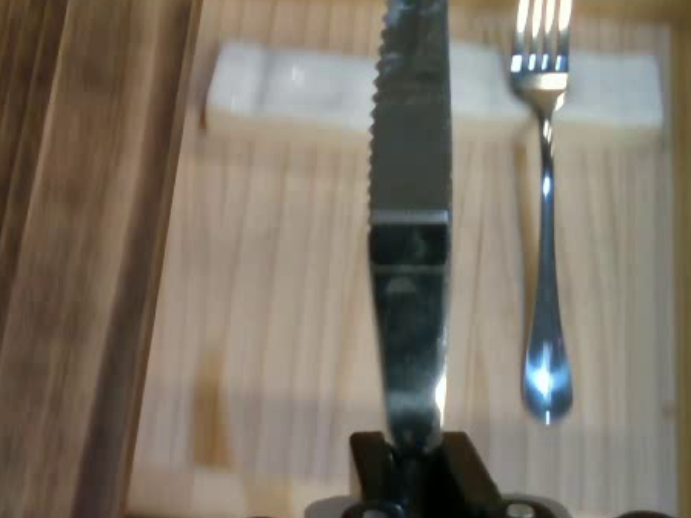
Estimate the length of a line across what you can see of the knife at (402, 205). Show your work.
Physical size ≈ 1.2 cm
Opposite edges: (370, 205), (450, 205)
Size in the image = 450 - 370 = 80 px
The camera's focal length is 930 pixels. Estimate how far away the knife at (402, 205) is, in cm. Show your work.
Depth = focal length × physical size / size in the image = 930 × 1.2 / 80 = 13.9 cm
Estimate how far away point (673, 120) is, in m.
0.45
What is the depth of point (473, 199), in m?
0.45
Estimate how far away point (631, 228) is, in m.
0.45
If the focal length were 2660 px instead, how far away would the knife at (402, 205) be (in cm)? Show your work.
Depth = focal length × physical size / size in the image = 2660 × 1.2 / 80 = 39.9 cm
